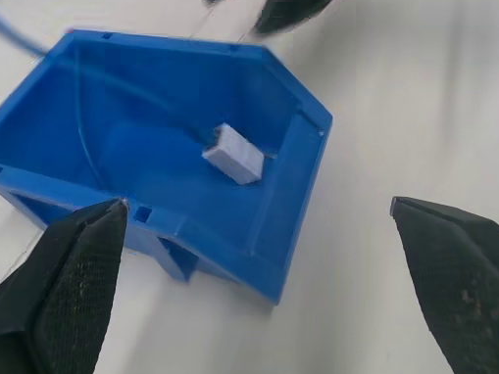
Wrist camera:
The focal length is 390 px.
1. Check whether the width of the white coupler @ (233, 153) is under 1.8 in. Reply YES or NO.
YES
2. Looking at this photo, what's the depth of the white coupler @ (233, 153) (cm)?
It's 23.7 cm away.
